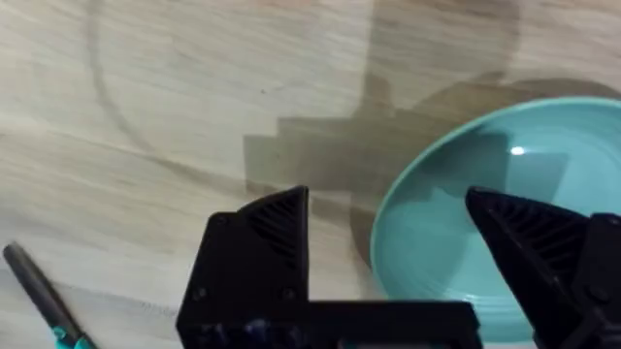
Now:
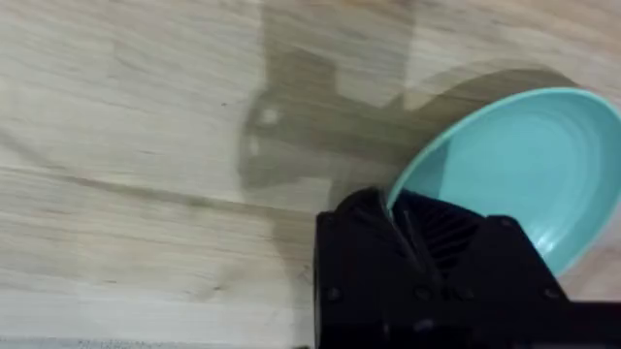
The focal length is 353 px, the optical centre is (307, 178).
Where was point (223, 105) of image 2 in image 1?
[263, 93]
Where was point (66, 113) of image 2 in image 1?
[135, 98]
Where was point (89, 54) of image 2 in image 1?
[153, 47]
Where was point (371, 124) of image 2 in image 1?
[408, 116]
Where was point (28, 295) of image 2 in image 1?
[106, 254]
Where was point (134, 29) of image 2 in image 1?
[188, 24]
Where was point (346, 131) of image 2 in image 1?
[382, 122]
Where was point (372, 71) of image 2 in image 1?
[408, 60]
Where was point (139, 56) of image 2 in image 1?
[192, 48]
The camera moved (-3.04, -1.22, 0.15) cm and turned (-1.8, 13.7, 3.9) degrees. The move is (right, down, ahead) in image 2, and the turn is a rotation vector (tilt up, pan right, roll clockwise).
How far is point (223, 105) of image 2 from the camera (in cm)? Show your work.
In image 1: (263, 93)
Lens distortion: small
Corrected for the turn = (263, 93) rotated by (1.8, -13.7, -3.9) degrees = (165, 82)
Shift in x = 165 - 223 = -58 px
Pixels from centre = 165 - 307 = -142 px
Depth = (focal length · move right - pixels from centre · move ahead) / shift = (353 · (-3.04) - (-142) · 0.15) / (-58) = (-1073.12 - (-21.3)) / (-58) = -1051.82 / (-58) = 18.1 cm
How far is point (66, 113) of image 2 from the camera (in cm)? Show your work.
In image 1: (135, 98)
Lens distortion: small
Corrected for the turn = (135, 98) rotated by (1.8, -13.7, -3.9) degrees = (5, 89)
Shift in x = 5 - 66 = -61 px
Pixels from centre = 5 - 307 = -302 px
Depth = (focal length · move right - pixels from centre · move ahead) / shift = (353 · (-3.04) - (-302) · 0.15) / (-61) = (-1073.12 - (-45.3)) / (-61) = -1027.82 / (-61) = 16.8 cm
